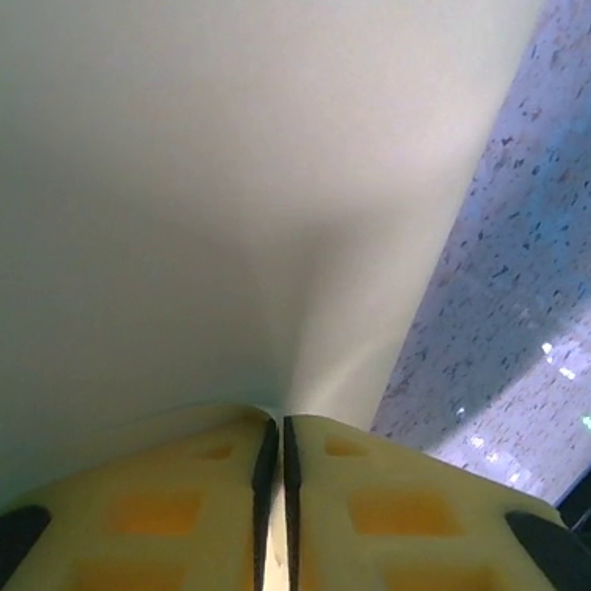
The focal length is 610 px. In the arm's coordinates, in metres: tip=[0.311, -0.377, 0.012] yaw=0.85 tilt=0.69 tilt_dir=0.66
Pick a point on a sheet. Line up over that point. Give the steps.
Sheet: pixel (112, 124)
Going straight down, the gripper lands at: (267, 435)
Offset right in the image ≈ -0.017 m
Offset up in the image ≈ 0.057 m
Image right, in the arm's axes = (cos(yaw), sin(yaw)) = (cos(0.85), sin(0.85)) = (0.660, 0.751)
Image up, in the arm's axes = (-sin(yaw), cos(yaw)) = (-0.751, 0.660)
Move = offset right · image right + offset up · image up = -0.017 · (0.660, 0.751) + 0.057 · (-0.751, 0.660) = (-0.054, 0.025) m
Target = tip + move = (0.311, -0.377) + (-0.054, 0.025) = (0.257, -0.352) m
Distance to move = √((-0.054)² + 0.025²) = 0.060 m
Lined up already (within 0.02 m)? 0.060 ≥ 0.02, so no
